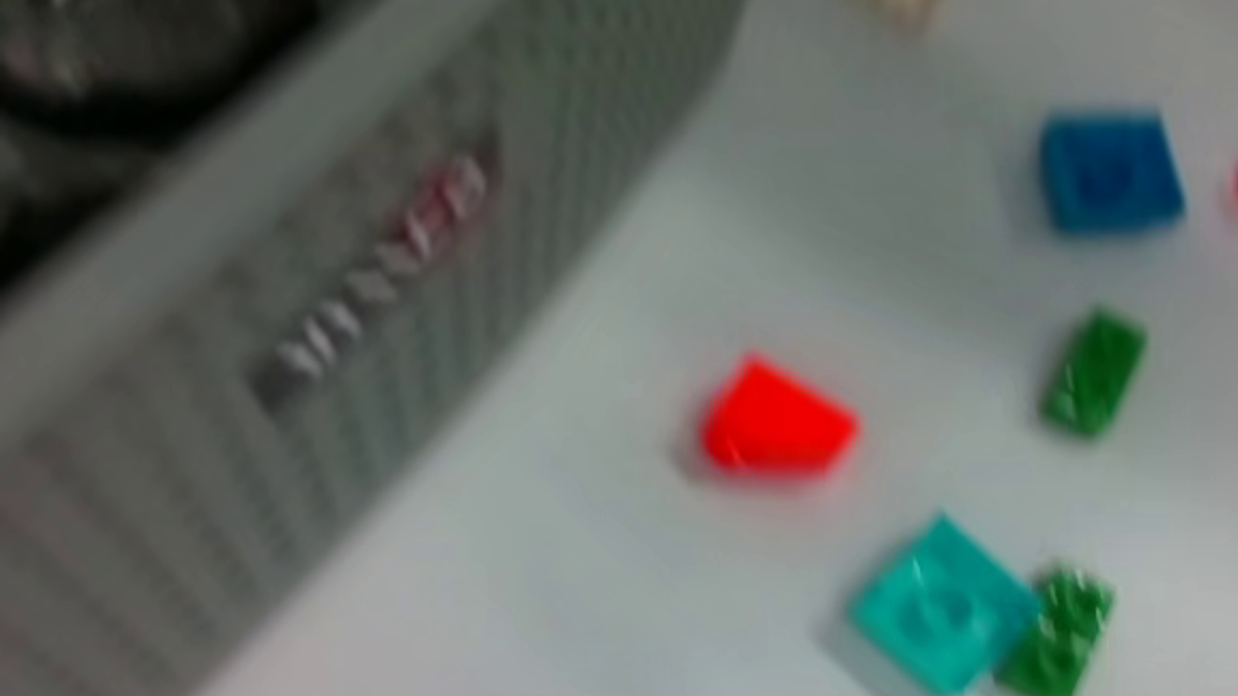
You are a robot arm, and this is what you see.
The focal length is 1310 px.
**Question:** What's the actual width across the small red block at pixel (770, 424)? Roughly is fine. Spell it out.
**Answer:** One inch.

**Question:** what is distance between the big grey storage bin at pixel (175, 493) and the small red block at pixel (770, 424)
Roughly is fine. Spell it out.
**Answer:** Six inches.

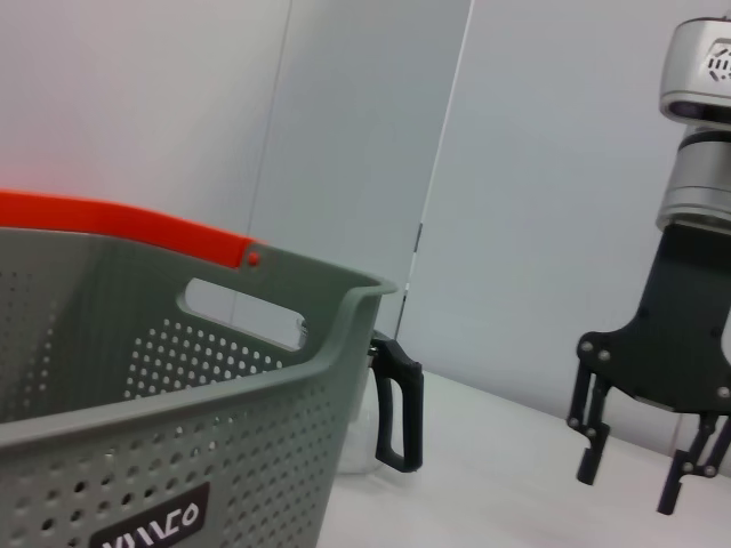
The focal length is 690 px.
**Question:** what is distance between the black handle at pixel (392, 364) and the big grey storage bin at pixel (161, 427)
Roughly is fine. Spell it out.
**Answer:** Thirteen inches.

